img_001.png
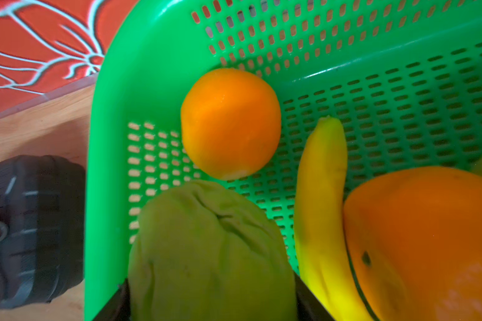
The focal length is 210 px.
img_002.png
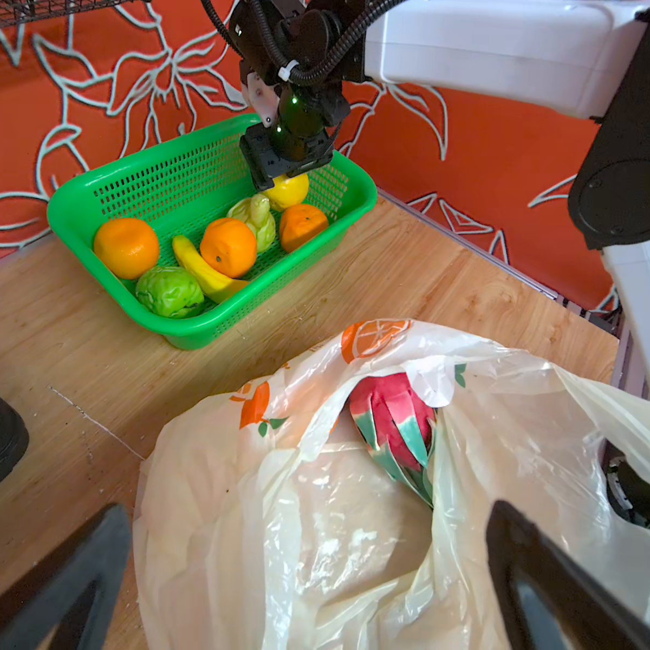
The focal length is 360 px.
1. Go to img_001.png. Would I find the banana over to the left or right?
Right.
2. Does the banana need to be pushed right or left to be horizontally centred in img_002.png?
Right.
